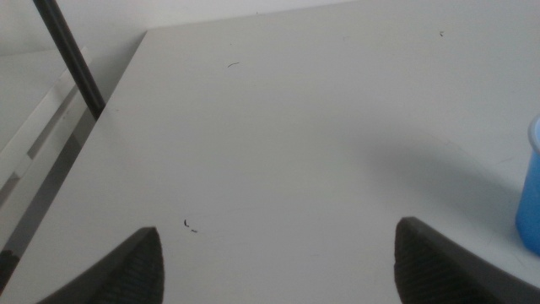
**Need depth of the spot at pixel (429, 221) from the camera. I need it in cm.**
26.7 centimeters

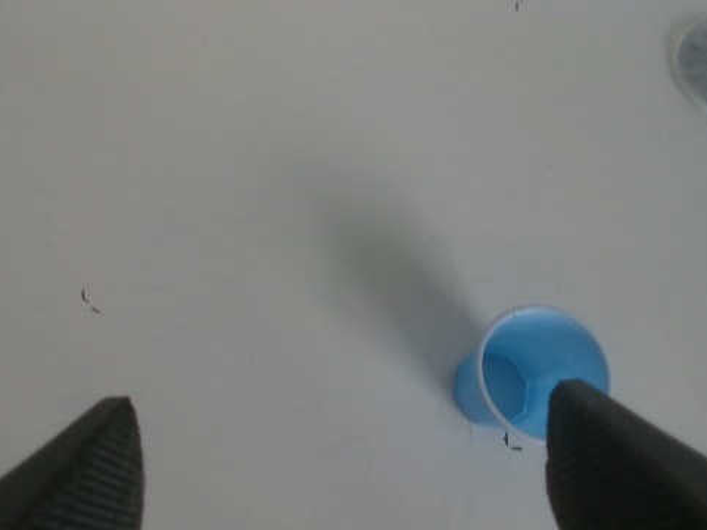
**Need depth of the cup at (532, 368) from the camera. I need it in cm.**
39.6 centimeters

